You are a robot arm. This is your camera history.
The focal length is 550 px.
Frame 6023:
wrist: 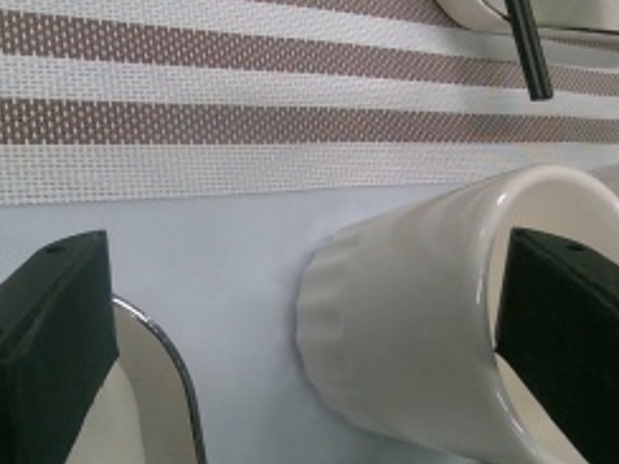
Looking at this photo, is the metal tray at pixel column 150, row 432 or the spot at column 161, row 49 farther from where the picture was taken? the spot at column 161, row 49
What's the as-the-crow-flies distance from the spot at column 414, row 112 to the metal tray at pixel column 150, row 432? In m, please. 0.135 m
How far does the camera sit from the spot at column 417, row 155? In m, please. 0.193 m
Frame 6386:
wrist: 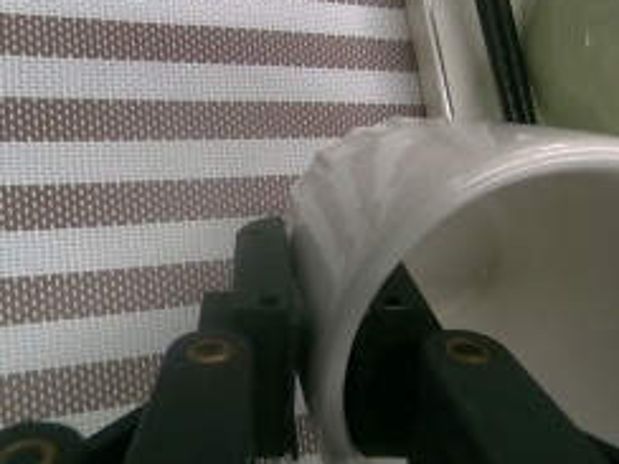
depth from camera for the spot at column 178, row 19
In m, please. 0.153 m
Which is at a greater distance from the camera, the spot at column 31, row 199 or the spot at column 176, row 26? the spot at column 176, row 26
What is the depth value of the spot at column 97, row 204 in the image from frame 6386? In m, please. 0.137 m
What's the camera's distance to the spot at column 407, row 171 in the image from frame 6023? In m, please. 0.189 m
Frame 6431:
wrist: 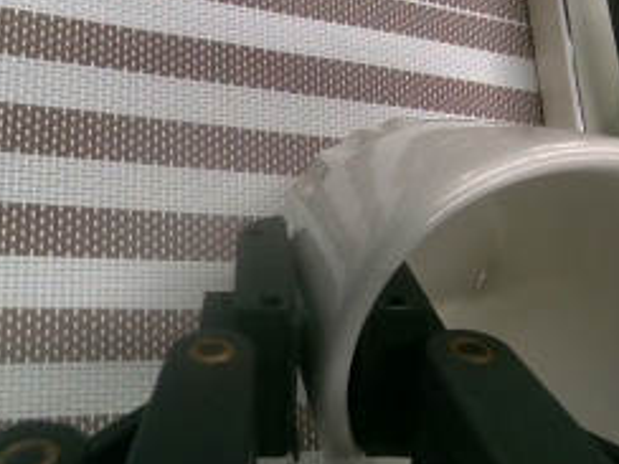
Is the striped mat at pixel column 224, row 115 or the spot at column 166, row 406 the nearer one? the spot at column 166, row 406
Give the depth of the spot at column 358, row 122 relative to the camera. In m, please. 0.153 m
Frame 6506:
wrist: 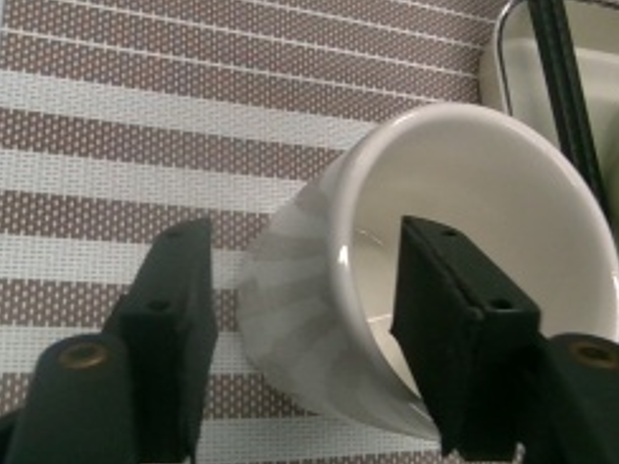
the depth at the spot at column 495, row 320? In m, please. 0.070 m
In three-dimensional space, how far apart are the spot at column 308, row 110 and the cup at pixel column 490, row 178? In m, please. 0.083 m
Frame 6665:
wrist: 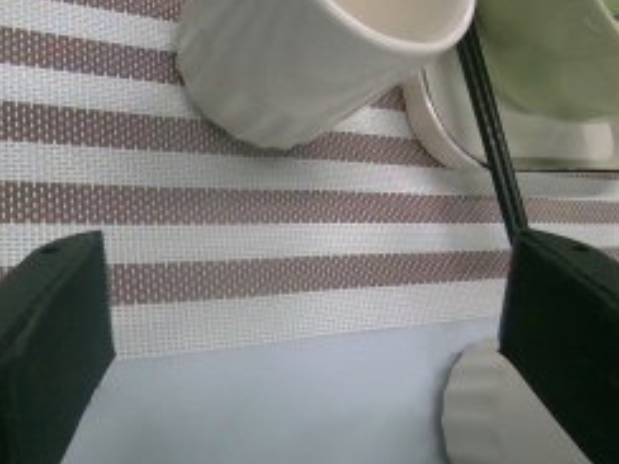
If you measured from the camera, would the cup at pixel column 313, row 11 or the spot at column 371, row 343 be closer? the cup at pixel column 313, row 11
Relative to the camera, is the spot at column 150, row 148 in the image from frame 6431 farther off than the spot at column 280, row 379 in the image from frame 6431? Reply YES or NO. YES
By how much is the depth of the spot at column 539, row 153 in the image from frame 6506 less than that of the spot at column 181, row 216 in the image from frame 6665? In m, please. 0.065 m
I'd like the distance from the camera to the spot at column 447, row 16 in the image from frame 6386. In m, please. 0.195 m
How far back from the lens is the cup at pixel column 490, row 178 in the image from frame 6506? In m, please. 0.104 m
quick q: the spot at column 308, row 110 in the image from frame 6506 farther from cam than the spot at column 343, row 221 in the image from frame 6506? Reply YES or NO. YES
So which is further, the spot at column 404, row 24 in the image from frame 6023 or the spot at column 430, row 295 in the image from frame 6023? the spot at column 404, row 24 in the image from frame 6023
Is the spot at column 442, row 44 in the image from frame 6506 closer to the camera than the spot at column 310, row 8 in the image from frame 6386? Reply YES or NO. NO
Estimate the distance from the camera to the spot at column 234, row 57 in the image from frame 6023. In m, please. 0.160 m
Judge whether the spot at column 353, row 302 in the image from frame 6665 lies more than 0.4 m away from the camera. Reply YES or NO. NO
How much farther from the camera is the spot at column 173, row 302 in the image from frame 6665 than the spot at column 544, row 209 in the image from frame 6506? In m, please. 0.050 m
